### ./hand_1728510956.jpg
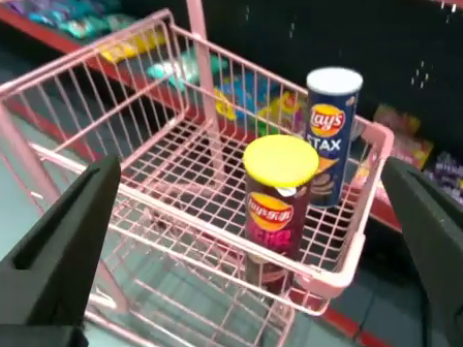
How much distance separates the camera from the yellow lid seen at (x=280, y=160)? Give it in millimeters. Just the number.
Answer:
316
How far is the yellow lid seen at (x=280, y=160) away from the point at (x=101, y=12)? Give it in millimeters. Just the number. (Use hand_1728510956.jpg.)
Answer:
1139
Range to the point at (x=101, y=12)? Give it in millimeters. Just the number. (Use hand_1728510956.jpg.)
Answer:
1182
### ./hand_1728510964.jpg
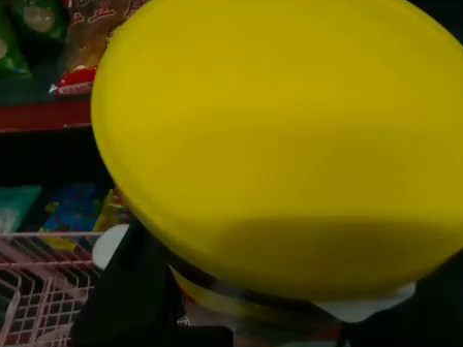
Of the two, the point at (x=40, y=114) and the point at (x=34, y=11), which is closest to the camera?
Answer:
point at (x=40, y=114)
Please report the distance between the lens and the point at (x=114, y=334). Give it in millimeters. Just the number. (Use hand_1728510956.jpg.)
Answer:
953
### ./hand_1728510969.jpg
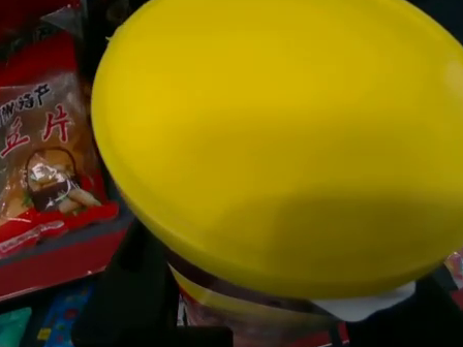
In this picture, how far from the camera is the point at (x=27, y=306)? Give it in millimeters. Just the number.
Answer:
863
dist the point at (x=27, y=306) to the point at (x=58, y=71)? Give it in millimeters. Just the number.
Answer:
698
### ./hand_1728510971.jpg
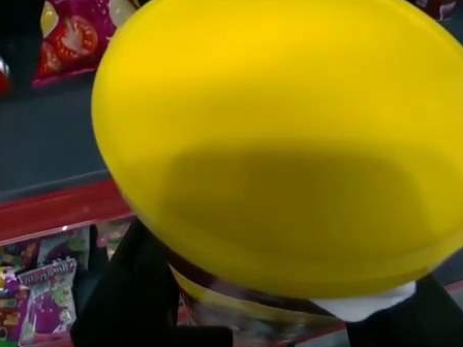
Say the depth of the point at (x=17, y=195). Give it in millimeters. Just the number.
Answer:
295
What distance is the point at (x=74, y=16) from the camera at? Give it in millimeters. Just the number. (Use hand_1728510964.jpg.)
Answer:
575
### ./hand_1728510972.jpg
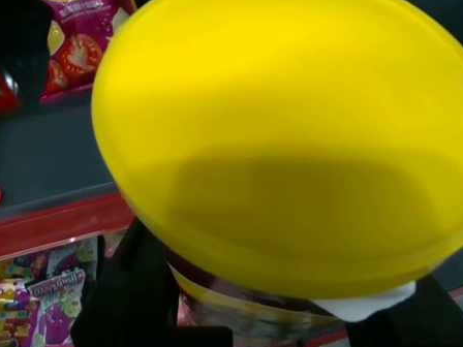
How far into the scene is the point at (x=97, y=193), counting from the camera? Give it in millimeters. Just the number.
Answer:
310
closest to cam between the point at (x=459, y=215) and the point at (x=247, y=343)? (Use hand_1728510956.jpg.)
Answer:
point at (x=459, y=215)
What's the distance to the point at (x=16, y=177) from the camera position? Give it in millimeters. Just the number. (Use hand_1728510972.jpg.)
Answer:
330
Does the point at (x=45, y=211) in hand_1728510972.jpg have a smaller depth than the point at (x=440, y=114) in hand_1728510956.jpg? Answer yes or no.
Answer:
yes
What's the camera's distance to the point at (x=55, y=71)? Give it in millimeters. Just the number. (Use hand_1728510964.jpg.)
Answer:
614
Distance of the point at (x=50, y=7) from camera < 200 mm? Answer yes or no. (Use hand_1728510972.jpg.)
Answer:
no
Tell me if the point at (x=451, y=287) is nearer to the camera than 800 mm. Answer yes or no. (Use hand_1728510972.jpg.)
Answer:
no
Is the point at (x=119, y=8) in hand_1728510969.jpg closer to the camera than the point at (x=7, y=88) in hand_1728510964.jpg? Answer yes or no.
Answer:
yes
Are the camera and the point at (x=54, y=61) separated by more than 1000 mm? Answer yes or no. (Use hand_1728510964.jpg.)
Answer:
no
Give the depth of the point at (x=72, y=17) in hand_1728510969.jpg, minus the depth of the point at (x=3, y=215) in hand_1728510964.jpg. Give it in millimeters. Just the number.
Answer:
-420
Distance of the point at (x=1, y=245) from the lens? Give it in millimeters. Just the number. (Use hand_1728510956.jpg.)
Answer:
1155
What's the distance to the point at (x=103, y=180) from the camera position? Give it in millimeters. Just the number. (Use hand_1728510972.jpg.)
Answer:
318
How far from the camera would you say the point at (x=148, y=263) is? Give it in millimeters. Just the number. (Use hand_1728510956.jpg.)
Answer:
1120
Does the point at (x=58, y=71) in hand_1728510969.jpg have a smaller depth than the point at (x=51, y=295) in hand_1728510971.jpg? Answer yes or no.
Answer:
yes
